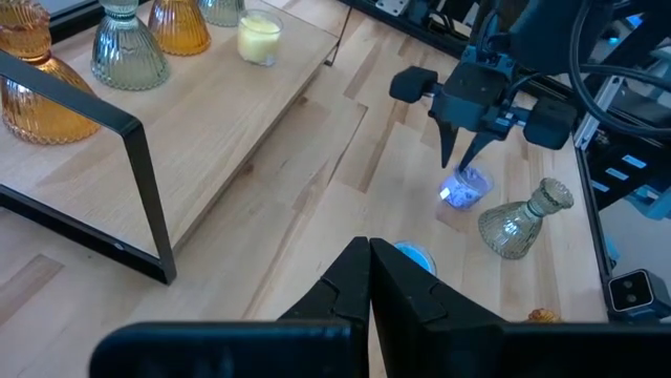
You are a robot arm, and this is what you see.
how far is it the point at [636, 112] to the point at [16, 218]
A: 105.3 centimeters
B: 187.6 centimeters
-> A
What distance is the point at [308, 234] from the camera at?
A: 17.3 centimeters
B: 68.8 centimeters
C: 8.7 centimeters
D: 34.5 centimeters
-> D
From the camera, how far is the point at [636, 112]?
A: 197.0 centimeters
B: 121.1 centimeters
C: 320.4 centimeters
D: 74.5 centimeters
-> D
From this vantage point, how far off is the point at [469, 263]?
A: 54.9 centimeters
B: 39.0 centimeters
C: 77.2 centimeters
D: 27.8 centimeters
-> B
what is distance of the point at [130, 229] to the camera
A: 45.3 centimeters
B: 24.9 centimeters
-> B
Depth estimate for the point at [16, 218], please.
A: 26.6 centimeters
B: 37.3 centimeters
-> A
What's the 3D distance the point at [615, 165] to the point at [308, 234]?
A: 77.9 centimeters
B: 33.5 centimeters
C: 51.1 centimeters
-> A
